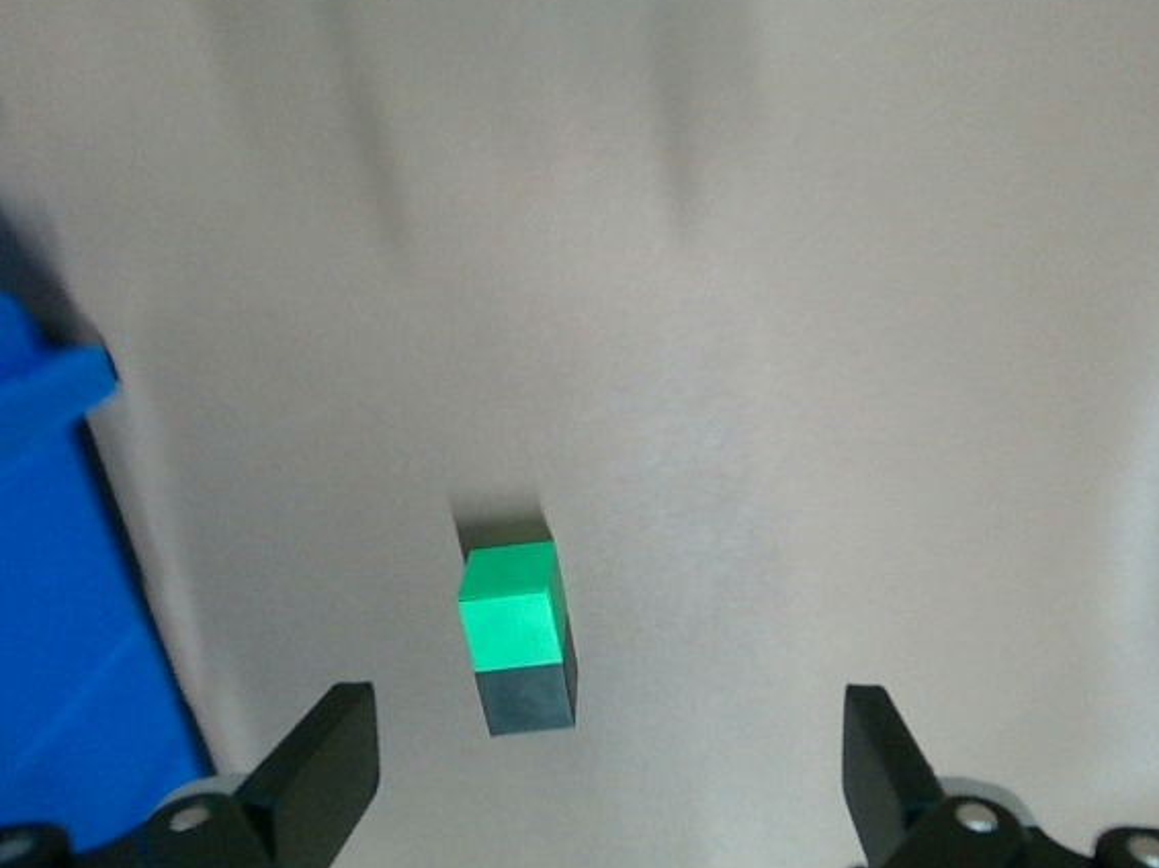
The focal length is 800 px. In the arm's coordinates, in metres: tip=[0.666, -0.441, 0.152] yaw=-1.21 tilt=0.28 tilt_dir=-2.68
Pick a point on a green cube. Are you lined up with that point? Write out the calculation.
Green cube: at (508, 606)
Going straight down, the gripper lands at: (622, 451)
Gap right in the picture: about -0.041 m
Gap up in the picture: about -0.040 m
Picture right, in the arm's axes = (cos(yaw), sin(yaw)) = (cos(-1.21), sin(-1.21)) = (0.353, -0.936)
Picture up, in the arm's axes = (-sin(yaw), cos(yaw)) = (0.936, 0.353)
Move = gap right * picture right + gap up * picture up = -0.041 * (0.353, -0.936) + (-0.040) * (0.936, 0.353) = (-0.052, 0.024) m
Goal = tip + move = (0.666, -0.441) + (-0.052, 0.024) = (0.614, -0.417) m
Distance to move = sqrt((-0.052)^2 + 0.024^2) = 0.057 m
Lined up (within 0.02 m)? 0.057 >= 0.02, so no
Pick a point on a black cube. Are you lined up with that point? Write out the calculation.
Black cube: at (531, 699)
Going straight down, the gripper lands at: (622, 451)
Gap right in the picture: about -0.036 m
Gap up in the picture: about -0.082 m
Picture right, in the arm's axes = (cos(yaw), sin(yaw)) = (cos(-1.21), sin(-1.21)) = (0.353, -0.936)
Picture up, in the arm's axes = (-sin(yaw), cos(yaw)) = (0.936, 0.353)
Move = gap right * picture right + gap up * picture up = -0.036 * (0.353, -0.936) + (-0.082) * (0.936, 0.353) = (-0.089, 0.005) m
Goal = tip + move = (0.666, -0.441) + (-0.089, 0.005) = (0.577, -0.436) m
Distance to move = sqrt((-0.089)^2 + 0.005^2) = 0.089 m
Lined up (within 0.02 m)? 0.089 >= 0.02, so no
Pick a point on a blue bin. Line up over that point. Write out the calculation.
Blue bin: at (62, 611)
Going straight down, the gripper lands at: (622, 451)
Gap right in the picture: about -0.189 m
Gap up in the picture: about -0.030 m
Picture right, in the arm's axes = (cos(yaw), sin(yaw)) = (cos(-1.21), sin(-1.21)) = (0.353, -0.936)
Picture up, in the arm's axes = (-sin(yaw), cos(yaw)) = (0.936, 0.353)
Move = gap right * picture right + gap up * picture up = -0.189 * (0.353, -0.936) + (-0.030) * (0.936, 0.353) = (-0.095, 0.166) m
Goal = tip + move = (0.666, -0.441) + (-0.095, 0.166) = (0.571, -0.275) m
Distance to move = sqrt((-0.095)^2 + 0.166^2) = 0.191 m
Lined up before moving (within 0.02 m)? 0.191 >= 0.02, so no
